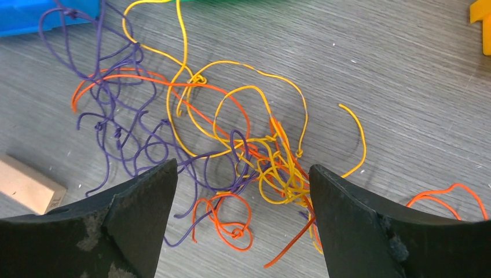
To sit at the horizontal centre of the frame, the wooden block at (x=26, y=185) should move right.
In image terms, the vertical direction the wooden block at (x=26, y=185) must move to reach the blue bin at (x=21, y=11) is up.
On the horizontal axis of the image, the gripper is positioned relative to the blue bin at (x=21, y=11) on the right.
